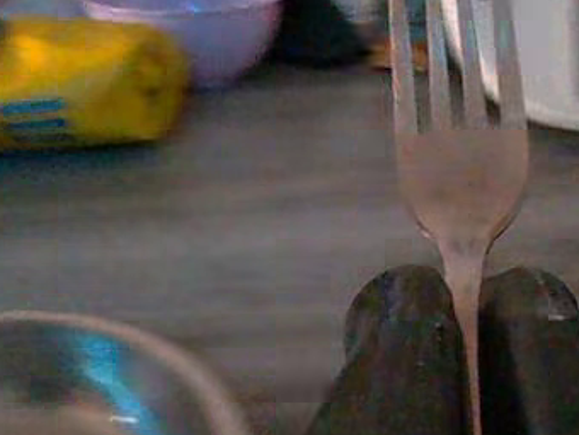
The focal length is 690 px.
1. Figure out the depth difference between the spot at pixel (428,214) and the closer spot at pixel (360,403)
4.0 centimeters
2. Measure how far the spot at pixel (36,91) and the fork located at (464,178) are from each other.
30.1 centimeters
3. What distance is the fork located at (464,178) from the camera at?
10.7 centimeters
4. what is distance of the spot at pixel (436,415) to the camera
6.3 centimeters
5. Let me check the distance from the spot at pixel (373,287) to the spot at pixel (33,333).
14.3 centimeters
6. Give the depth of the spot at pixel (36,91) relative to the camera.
36.3 centimeters
